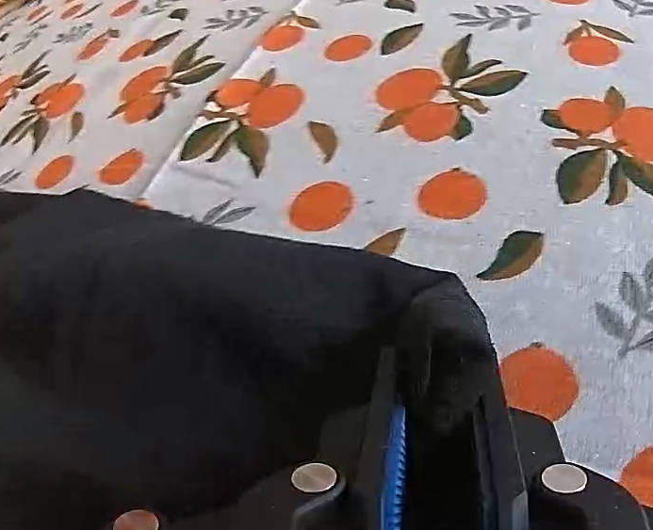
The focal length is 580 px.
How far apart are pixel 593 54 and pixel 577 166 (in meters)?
0.064

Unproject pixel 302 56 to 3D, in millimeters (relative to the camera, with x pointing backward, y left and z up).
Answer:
(-244, 12, 89)

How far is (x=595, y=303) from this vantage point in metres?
0.140

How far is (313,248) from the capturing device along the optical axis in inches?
6.33

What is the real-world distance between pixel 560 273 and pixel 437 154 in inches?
2.38

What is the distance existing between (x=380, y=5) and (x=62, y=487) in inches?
9.33

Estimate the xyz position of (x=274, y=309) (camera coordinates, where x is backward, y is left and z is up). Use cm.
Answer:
(-14.8, 1.3, -1.1)

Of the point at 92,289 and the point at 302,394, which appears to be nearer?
the point at 302,394

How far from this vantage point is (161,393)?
14.8cm

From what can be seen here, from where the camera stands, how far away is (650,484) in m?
0.107

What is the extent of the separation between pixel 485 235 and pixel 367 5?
0.154 metres

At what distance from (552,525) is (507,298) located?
83 mm

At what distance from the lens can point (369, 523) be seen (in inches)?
2.91

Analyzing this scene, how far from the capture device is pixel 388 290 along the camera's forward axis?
0.143 meters

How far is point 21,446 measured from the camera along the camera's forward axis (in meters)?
0.145

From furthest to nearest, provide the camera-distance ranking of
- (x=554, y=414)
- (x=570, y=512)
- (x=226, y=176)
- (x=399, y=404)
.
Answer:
(x=226, y=176), (x=554, y=414), (x=399, y=404), (x=570, y=512)

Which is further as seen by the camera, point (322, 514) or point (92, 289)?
point (92, 289)

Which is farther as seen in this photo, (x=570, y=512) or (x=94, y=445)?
(x=94, y=445)

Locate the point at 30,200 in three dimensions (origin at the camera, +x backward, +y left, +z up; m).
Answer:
(-0.215, 0.121, 0.023)

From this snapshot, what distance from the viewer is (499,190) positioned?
0.171 m

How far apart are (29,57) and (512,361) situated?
357mm

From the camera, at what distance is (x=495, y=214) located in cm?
16.6

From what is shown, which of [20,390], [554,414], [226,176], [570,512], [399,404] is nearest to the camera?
[570,512]
